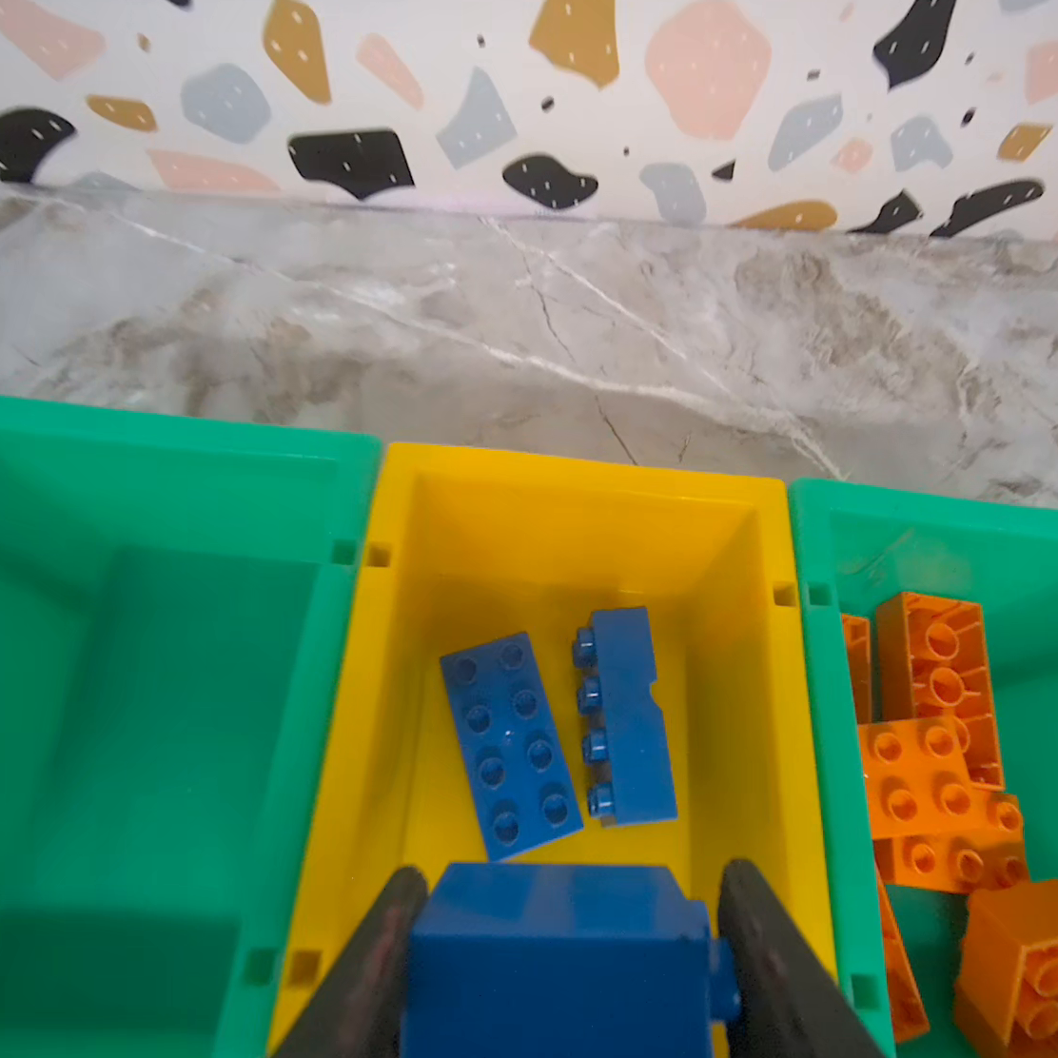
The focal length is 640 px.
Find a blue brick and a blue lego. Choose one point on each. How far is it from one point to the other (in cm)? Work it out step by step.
Blue brick: pixel (567, 966), depth ≈ 7.7 cm
Blue lego: pixel (517, 767), depth ≈ 20.7 cm
Offset in the image plane ≈ 2.8 cm
Depth offset = 20.7 - 7.7 = 13.0 cm
Distance = √(offset in the image plane² + depth offset²) = √(2.8² + 13.0²) = 13.3 cm
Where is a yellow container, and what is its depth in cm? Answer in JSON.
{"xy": [510, 541], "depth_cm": 21.2}
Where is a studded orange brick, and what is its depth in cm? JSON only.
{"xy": [929, 633], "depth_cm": 24.0}
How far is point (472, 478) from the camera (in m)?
0.182
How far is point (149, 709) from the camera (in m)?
0.221
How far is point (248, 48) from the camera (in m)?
0.276
